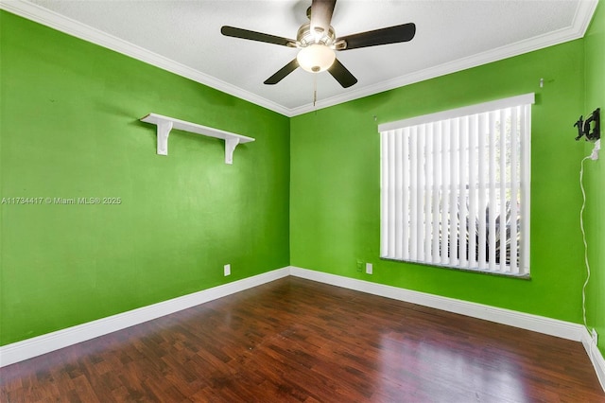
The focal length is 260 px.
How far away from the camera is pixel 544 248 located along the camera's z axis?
7.84 ft

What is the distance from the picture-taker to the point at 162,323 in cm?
262

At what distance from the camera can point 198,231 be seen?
3.12 metres

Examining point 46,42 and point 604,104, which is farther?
point 46,42

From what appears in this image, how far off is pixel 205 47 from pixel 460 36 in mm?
2376

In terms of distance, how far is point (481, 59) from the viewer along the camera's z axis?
2.66m

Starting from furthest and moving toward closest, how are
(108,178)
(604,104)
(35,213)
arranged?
(108,178), (35,213), (604,104)

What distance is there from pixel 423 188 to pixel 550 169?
3.57 ft

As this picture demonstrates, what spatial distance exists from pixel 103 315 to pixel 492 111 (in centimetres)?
416

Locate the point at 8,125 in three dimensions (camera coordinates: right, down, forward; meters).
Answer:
(-2.16, -0.56, 1.94)

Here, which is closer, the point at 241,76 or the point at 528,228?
the point at 528,228

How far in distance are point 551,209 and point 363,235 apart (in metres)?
1.89

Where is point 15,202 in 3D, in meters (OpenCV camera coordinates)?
(-2.15, 0.01, 1.97)

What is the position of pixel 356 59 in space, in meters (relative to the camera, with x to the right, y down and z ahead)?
(0.56, -1.48, 2.73)

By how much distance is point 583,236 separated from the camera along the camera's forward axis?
87.5 inches

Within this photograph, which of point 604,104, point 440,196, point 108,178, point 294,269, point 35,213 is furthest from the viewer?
point 294,269

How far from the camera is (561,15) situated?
2.10m

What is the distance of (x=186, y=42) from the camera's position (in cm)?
247

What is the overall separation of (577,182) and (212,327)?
3.52 m

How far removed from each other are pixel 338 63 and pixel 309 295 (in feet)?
8.65

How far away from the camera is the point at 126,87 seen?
2.54 meters

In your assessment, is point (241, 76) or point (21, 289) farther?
point (241, 76)

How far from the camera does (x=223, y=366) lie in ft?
6.35
